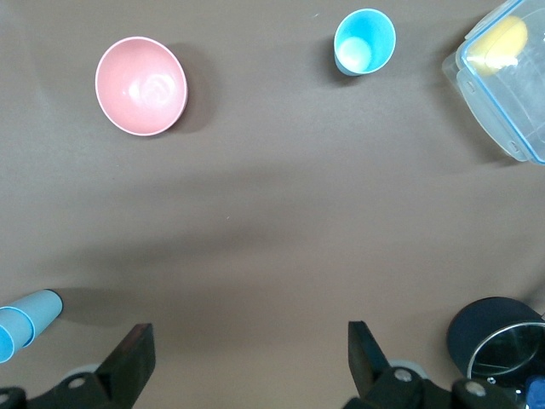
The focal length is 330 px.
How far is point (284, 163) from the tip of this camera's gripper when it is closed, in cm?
38.8

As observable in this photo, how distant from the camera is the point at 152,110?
51.1cm

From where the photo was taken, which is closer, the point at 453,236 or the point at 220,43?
the point at 220,43

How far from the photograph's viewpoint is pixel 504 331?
475mm

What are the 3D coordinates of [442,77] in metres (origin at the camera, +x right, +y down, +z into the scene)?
(0.250, -0.192, 0.487)

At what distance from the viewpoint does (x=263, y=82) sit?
1.658 feet

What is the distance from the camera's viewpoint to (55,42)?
1.685ft

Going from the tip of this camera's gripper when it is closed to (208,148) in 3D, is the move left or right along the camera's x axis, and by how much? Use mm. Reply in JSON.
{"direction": "left", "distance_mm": 96}

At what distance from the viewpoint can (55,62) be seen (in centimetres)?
52.0

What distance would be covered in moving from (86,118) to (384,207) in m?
0.508

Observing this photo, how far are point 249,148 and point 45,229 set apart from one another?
0.396 meters

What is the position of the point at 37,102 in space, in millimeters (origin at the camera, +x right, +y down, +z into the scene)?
(-389, -169, 536)

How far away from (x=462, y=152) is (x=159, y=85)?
480mm

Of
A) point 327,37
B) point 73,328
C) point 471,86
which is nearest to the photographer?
point 471,86

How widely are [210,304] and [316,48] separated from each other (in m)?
0.460

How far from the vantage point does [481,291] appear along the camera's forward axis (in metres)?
0.553

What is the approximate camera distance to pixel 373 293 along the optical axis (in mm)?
567

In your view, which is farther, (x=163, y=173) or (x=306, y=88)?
(x=163, y=173)

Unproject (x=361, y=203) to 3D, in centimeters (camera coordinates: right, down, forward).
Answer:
(14.1, -0.4, 53.4)

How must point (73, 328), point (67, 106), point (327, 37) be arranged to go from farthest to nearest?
point (73, 328) > point (67, 106) > point (327, 37)

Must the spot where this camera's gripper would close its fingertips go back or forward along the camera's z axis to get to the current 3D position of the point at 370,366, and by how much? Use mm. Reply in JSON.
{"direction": "back", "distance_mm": 50}

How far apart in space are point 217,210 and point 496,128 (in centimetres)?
42.6

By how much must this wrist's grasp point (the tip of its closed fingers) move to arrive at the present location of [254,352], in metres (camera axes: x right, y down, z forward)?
(-0.027, 0.211, 0.444)

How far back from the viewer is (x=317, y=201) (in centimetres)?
53.9

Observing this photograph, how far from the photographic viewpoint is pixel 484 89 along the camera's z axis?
420 millimetres

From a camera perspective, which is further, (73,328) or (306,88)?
(73,328)

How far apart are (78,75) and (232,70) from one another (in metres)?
0.250
